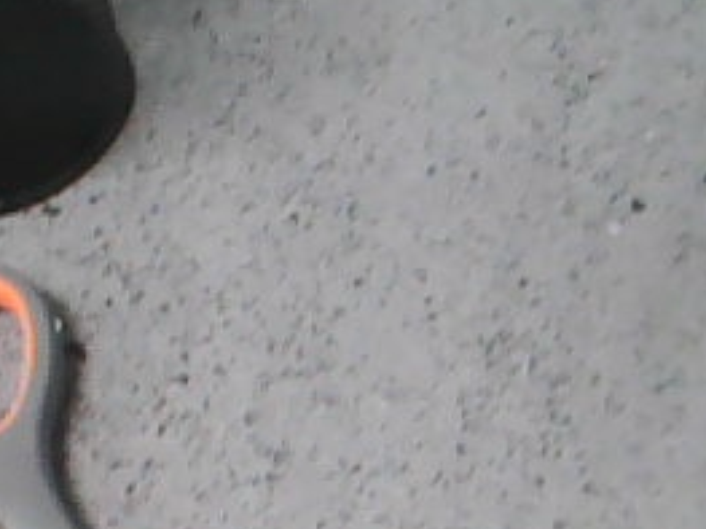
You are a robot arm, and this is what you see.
Input: In this image, is the spot at pixel <629, 149> over 10 centimeters away from the camera?
Output: yes
Input: From where this photo was taken, how far away is the spot at pixel <347, 261>, in centimetres? Leave out the unit.
Output: 30.3
Input: From this vantage point, how far off is the spot at pixel <162, 382>, in centimetres? Leave out the unit.
Output: 28.4
Input: Based on this photo, what's the distance between the spot at pixel <197, 304> and the spot at pixel <213, 369>, in centimetres? Leave out the unit.
Output: 1.9
